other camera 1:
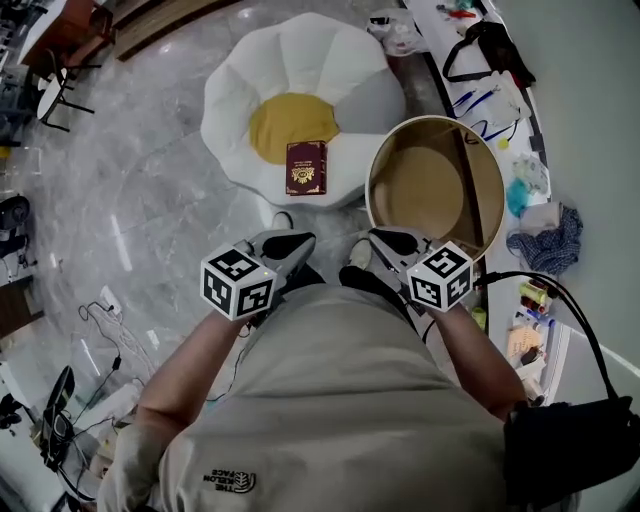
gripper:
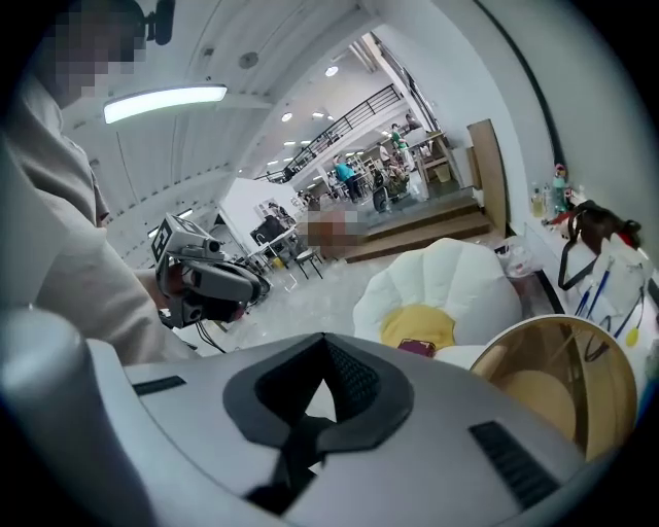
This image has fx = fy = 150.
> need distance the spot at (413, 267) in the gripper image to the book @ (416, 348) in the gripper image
0.50m
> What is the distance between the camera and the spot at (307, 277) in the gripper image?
2.67m
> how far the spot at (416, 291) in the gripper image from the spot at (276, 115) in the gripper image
3.16m
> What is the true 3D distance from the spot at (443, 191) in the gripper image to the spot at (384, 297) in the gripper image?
2.04m
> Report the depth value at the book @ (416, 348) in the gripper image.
0.57m
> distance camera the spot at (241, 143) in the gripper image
2.53m
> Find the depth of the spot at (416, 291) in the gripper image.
0.88m
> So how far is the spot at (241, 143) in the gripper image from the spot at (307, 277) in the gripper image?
3.03m
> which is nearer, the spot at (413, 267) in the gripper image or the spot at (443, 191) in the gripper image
the spot at (413, 267) in the gripper image
